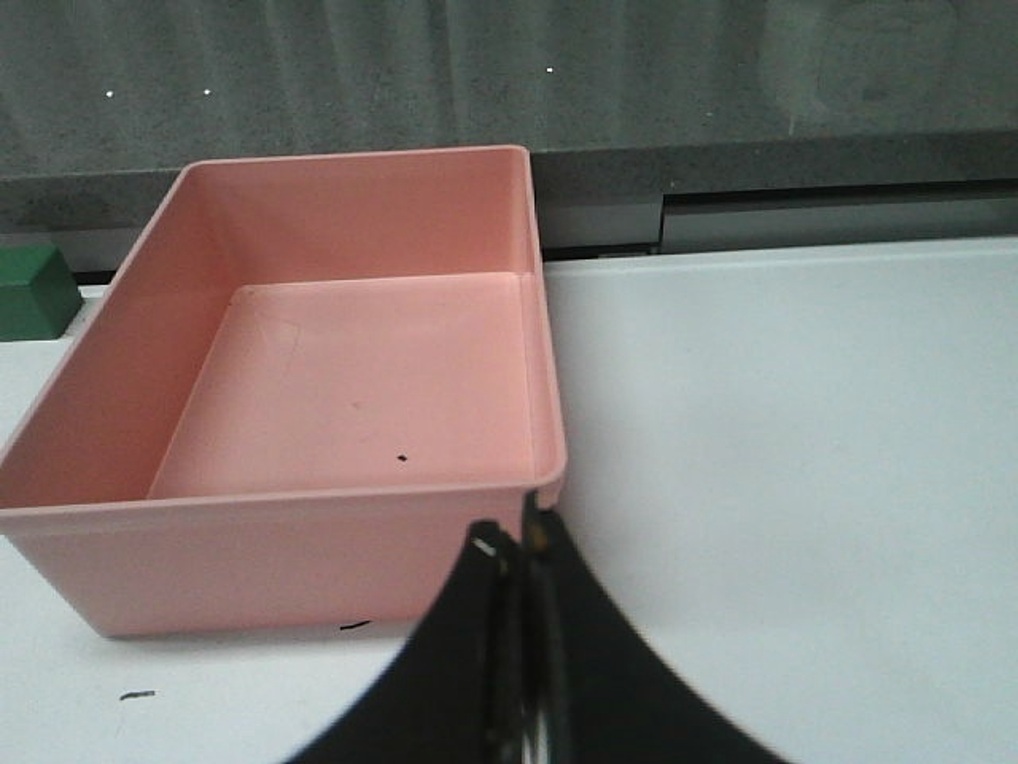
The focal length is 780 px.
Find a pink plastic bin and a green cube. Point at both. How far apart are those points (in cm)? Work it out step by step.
Pink plastic bin: at (306, 385), depth ≈ 50.6 cm
Green cube: at (40, 298), depth ≈ 54.8 cm
Gap in the image plane ≈ 20.2 cm
Depth gap = 54.8 − 50.6 = 4.2 cm
Straight-line distance = √(gap in the image plane² + depth gap²) = √(20.2² + 4.2²) = 20.6 cm
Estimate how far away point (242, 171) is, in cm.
54.3
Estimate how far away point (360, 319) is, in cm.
56.1
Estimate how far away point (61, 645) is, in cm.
37.3
